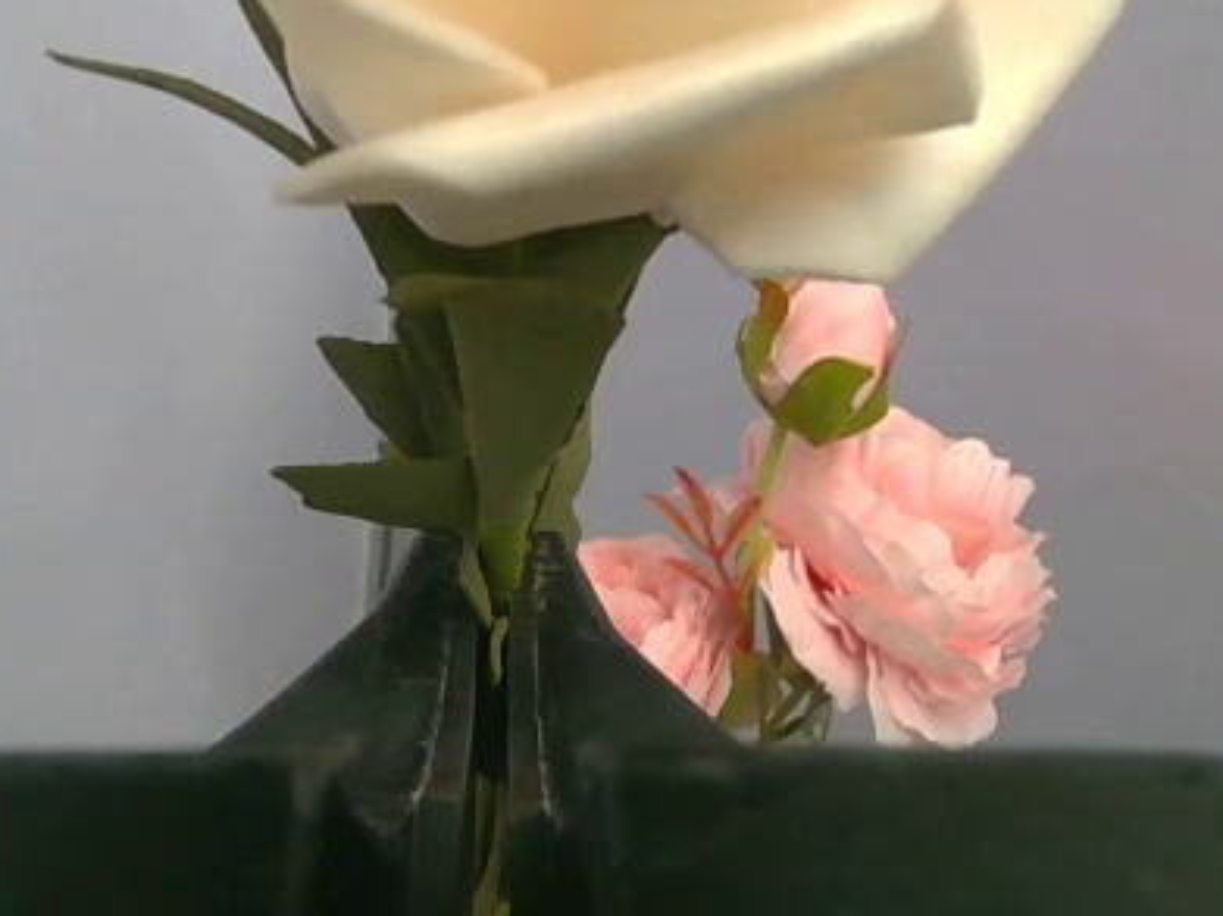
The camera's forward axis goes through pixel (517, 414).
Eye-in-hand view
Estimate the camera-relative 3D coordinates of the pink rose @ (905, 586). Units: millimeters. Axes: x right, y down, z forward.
(69, 31, 217)

